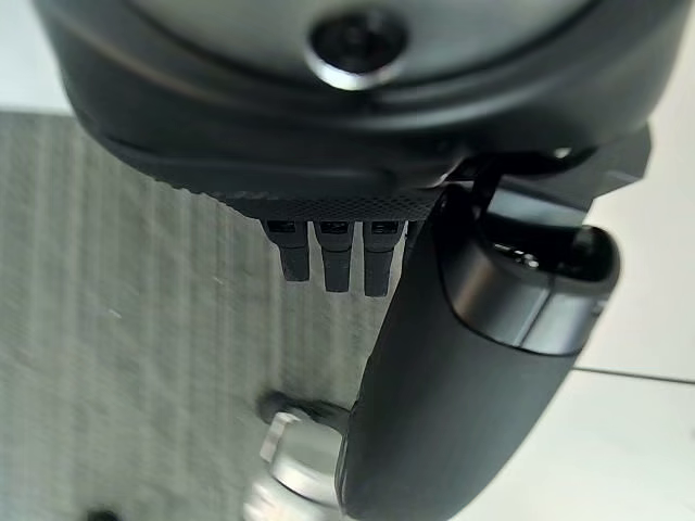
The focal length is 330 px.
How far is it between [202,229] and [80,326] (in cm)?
24.0

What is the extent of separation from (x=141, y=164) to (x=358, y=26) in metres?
0.045

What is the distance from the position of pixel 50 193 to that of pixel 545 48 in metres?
0.730

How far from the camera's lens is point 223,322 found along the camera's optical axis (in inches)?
23.31

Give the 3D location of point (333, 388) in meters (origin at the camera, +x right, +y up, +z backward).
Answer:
(-0.054, -0.221, -0.640)

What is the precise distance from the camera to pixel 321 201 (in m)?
0.082

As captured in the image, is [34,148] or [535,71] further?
[34,148]

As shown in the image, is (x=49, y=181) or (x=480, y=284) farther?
(x=49, y=181)

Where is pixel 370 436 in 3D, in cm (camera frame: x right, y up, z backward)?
(0.2, -4.2, -8.5)

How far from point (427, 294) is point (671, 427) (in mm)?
292

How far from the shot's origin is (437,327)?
64 millimetres

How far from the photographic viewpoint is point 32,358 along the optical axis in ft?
1.678

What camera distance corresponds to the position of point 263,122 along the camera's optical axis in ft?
0.169

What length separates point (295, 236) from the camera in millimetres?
130

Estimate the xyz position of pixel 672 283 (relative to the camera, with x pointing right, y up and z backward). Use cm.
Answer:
(22.1, -0.8, -23.5)

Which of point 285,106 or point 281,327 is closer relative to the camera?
point 285,106

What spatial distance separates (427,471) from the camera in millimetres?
78

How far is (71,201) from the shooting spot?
1.786 feet

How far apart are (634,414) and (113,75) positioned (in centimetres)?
35.8

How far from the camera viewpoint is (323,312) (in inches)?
25.43
